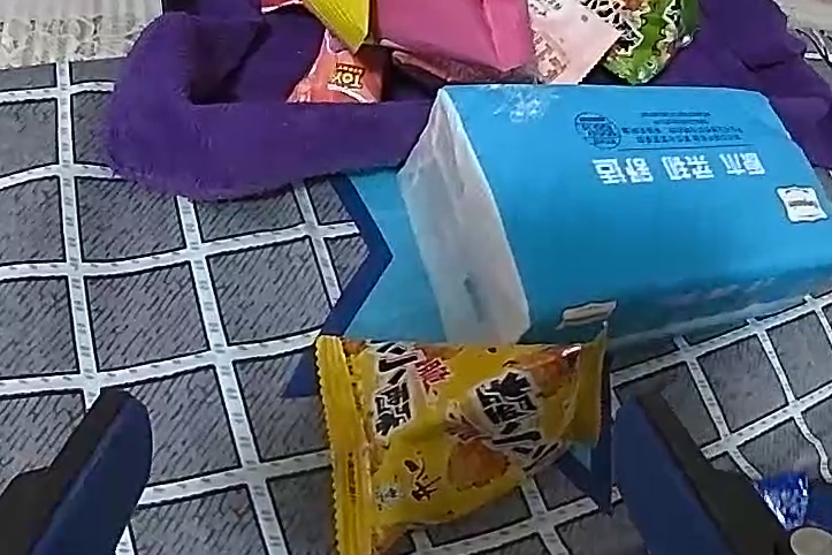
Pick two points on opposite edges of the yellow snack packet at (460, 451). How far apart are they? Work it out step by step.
Actual size ≈ 6.5 cm
Edges: (331, 450), (560, 453)
Size in the image = √((560 - 331)² + (453 - 450)²) = 229 px
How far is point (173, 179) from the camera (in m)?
0.238
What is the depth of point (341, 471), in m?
0.191
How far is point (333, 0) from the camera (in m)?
0.232
